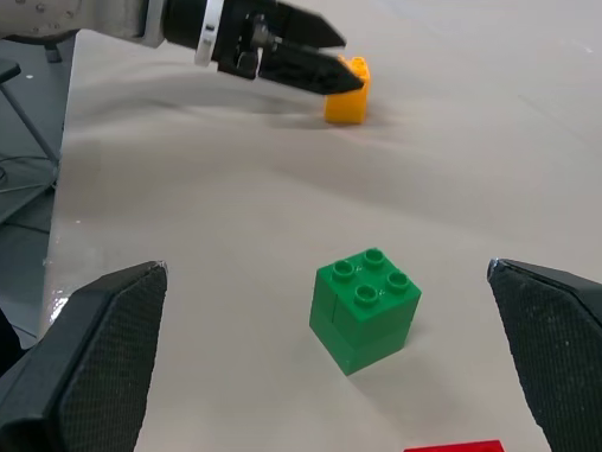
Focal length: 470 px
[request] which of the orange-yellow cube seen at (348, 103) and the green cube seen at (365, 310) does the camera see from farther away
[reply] the orange-yellow cube
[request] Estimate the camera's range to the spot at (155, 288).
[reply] 3.7 inches
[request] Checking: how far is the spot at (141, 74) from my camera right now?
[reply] 15.6 inches
